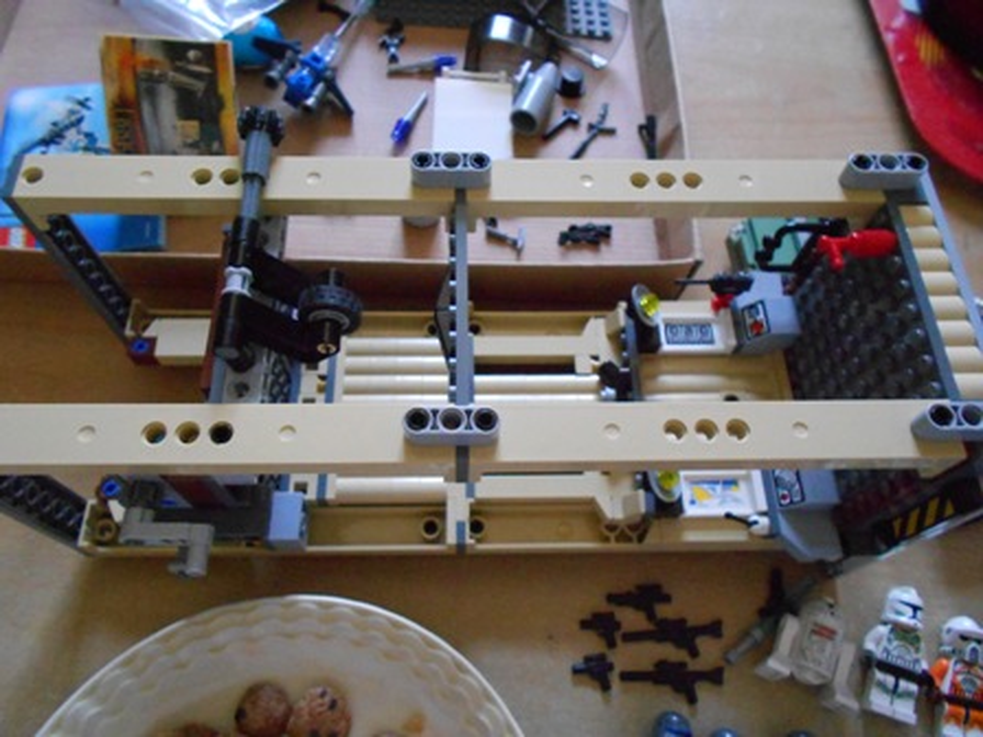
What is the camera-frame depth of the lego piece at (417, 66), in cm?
37.4
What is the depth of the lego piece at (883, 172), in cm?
22.0
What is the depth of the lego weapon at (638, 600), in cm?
26.6
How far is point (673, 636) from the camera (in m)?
0.259
